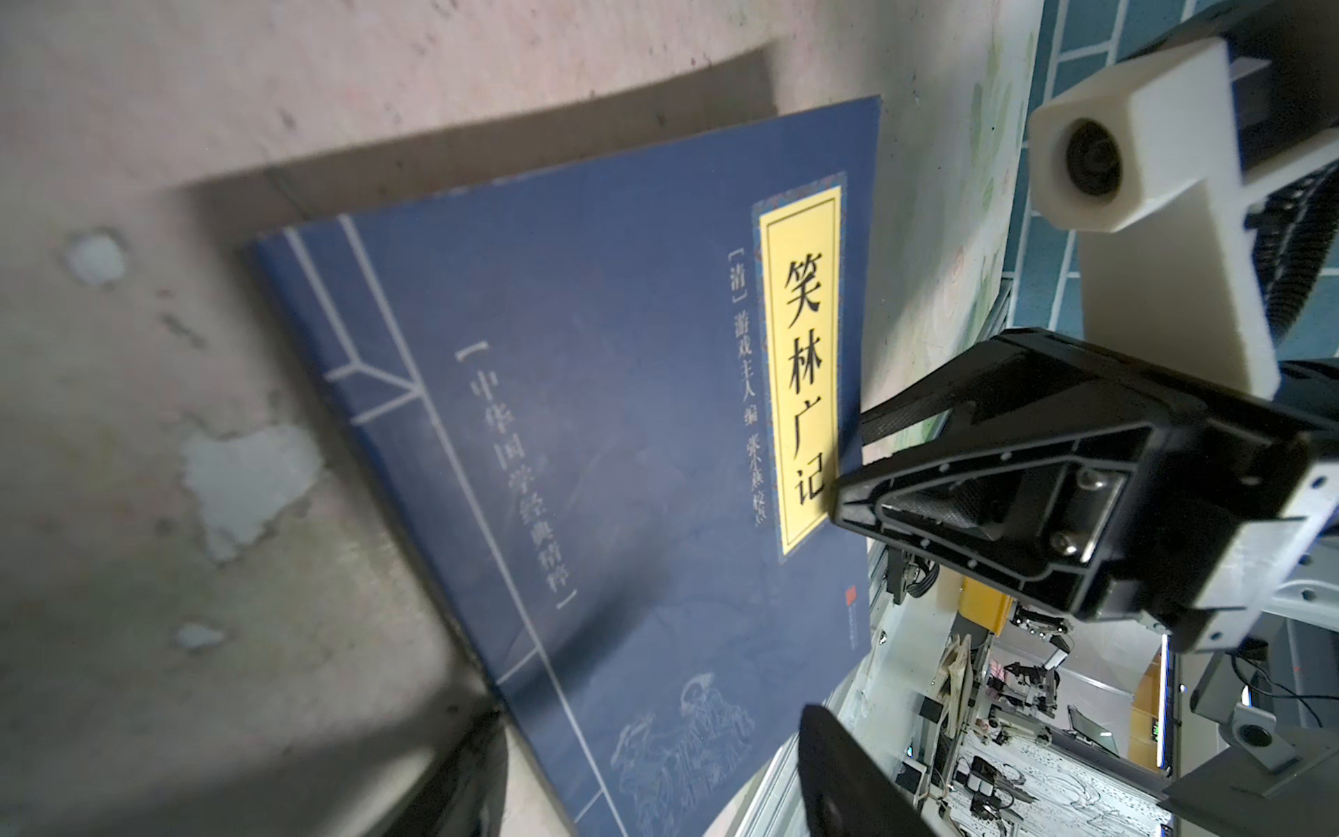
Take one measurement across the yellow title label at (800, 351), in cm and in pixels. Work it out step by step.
True size ≈ 8.5 cm
Edge pixels: (800, 199), (800, 541)
Size in pixels = 541 - 199 = 342 px
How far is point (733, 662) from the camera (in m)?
0.13
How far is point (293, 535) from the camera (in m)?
0.06
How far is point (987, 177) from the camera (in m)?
0.34
